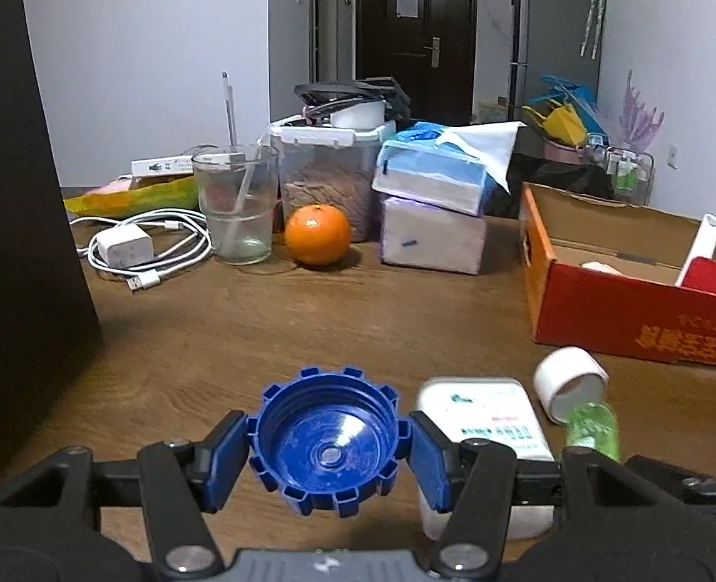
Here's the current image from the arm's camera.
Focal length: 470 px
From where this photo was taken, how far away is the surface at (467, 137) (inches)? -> about 18.2 in
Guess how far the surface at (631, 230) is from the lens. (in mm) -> about 506 mm
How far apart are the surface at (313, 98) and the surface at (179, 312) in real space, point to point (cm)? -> about 27.7 cm
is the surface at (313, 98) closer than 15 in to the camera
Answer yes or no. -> no
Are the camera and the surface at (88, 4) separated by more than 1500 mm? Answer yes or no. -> yes
